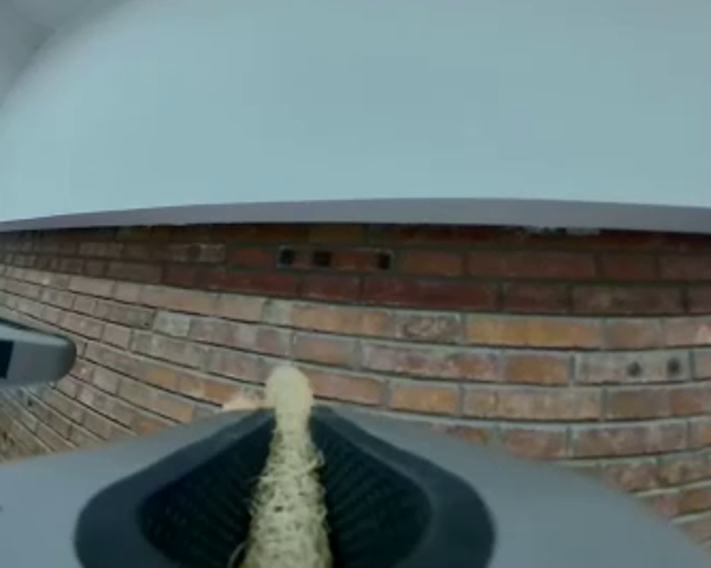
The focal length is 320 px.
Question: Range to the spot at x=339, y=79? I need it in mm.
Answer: 549 millimetres

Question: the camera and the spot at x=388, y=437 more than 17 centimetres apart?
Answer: no

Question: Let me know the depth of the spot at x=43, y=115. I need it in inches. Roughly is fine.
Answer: 34 inches

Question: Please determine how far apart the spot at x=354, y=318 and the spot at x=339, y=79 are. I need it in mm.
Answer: 455 millimetres

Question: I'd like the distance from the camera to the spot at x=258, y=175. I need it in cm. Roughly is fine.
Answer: 53 centimetres

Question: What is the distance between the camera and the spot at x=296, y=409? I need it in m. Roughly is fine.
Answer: 0.12 metres

